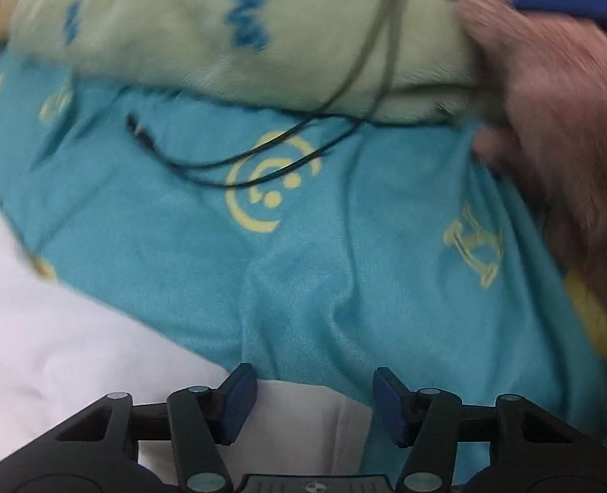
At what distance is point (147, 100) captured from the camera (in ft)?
0.95

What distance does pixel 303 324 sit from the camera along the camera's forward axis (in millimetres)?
164

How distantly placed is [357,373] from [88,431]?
0.11 meters

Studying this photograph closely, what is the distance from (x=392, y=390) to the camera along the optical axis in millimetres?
107

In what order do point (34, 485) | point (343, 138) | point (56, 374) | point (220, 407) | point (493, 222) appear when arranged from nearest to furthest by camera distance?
point (34, 485)
point (220, 407)
point (56, 374)
point (493, 222)
point (343, 138)

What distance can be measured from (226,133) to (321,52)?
88 mm

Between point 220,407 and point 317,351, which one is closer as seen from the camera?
point 220,407

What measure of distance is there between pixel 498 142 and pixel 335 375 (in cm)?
17.6

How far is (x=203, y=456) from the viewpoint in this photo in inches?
2.54

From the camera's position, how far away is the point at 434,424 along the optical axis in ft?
0.25

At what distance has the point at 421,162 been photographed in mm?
230

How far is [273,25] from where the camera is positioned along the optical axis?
22.0cm

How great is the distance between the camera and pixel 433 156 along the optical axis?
0.23 meters

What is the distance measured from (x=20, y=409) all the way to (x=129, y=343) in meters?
0.06

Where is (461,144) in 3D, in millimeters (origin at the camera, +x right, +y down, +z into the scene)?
(108, -73, 233)

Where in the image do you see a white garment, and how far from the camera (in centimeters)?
(10, 317), 14.0 centimeters

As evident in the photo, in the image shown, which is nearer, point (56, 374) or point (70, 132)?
point (56, 374)

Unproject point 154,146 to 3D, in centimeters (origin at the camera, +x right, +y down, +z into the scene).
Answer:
(-10.9, -7.5, 24.8)

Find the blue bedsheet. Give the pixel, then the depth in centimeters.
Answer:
(338,278), 17.4 centimeters
